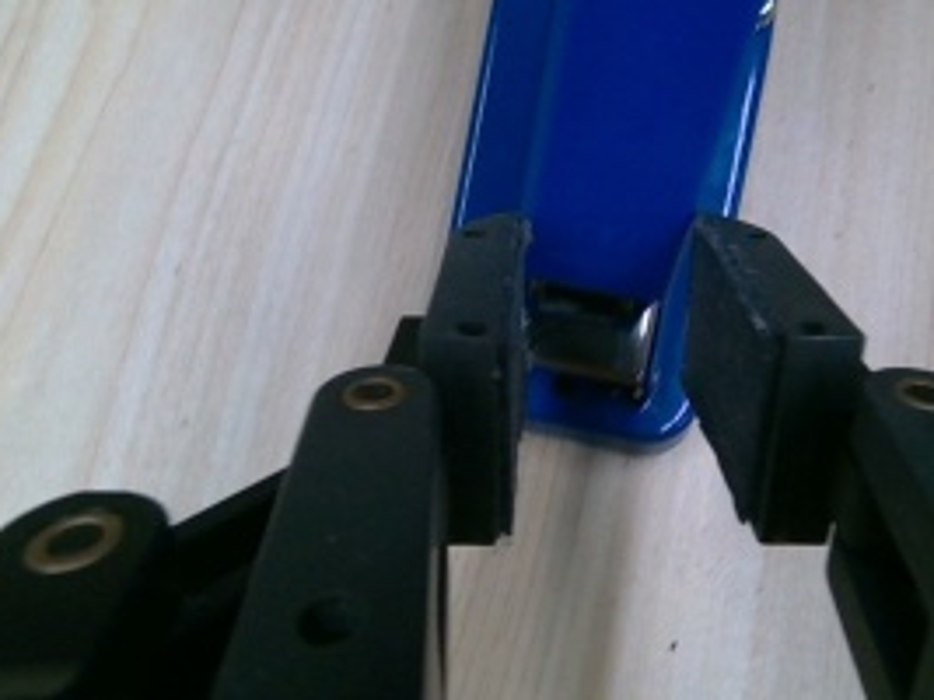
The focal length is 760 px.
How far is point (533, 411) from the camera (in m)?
0.130
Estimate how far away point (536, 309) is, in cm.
11.4
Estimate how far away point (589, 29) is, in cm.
8.7
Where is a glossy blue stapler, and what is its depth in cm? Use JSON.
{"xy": [631, 19], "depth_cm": 8.6}
